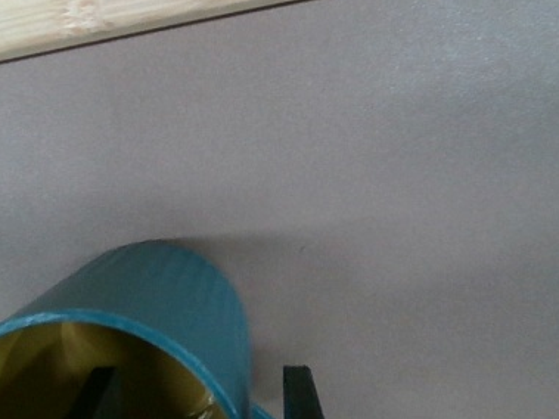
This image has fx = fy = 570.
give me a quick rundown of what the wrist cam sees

A blue-teal cup with a yellowish inside sits at the lower left on a plain grey surface. Dark gripper fingertips poke in along the bottom edge, one of them in front of the cup's opening. A strip of light wood runs across the top left corner, and the rest of the surface is mostly empty.

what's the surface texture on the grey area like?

Fine, speckled grain

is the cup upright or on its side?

It looks to be lying on its side, with its open end facing the camera.

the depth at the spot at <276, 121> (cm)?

21.5

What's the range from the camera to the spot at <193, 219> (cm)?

21.8

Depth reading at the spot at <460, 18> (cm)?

21.2

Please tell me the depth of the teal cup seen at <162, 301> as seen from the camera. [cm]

14.5

